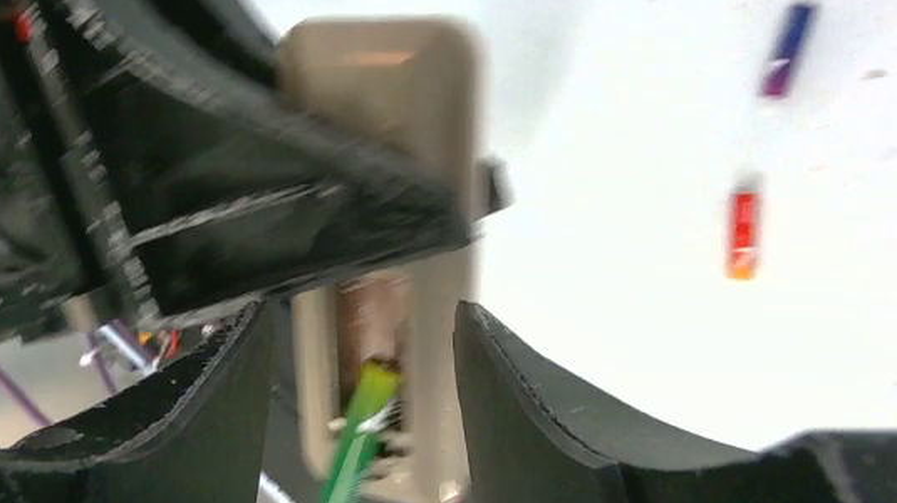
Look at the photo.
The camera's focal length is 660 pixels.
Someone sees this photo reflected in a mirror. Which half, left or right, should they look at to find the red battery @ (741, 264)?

left

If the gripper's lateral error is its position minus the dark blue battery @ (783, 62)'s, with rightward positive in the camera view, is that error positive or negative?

negative

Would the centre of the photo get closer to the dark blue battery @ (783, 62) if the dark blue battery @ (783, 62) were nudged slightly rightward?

no

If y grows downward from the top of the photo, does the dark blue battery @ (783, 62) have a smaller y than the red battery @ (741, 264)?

yes

